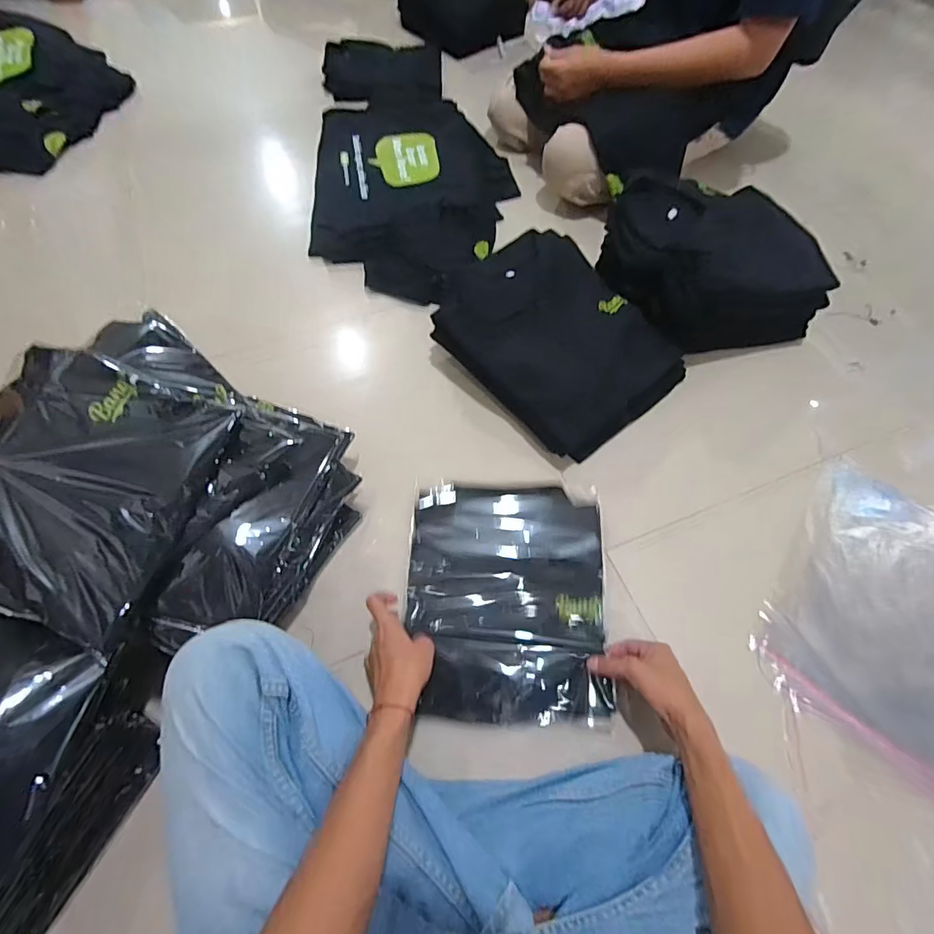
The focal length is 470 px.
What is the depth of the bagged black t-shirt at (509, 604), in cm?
64.6
